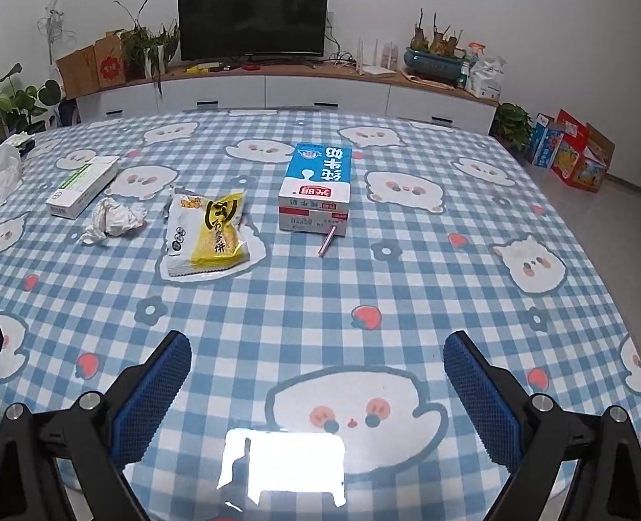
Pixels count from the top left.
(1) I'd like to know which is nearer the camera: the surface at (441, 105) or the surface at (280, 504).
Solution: the surface at (280, 504)
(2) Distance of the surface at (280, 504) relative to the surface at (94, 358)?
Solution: ~172 millimetres
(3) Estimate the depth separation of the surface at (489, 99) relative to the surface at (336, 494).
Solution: ~1109 millimetres
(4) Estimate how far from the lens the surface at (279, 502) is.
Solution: ~143 millimetres
